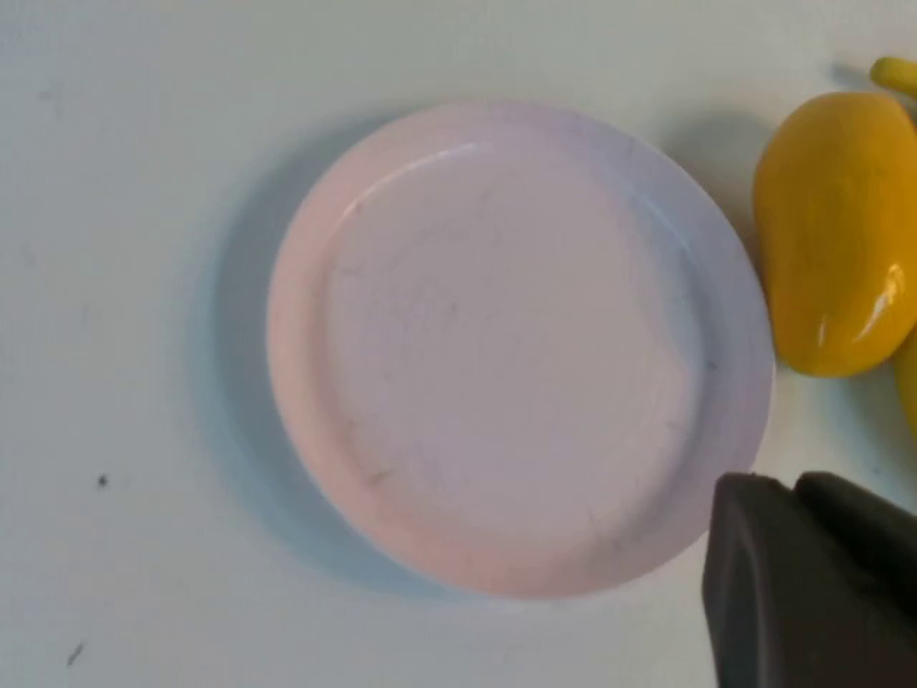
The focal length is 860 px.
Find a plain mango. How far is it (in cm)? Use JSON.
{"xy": [838, 230], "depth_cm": 31.0}
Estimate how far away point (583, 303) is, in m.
0.335
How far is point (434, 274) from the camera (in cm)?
32.8
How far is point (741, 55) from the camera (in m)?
0.392
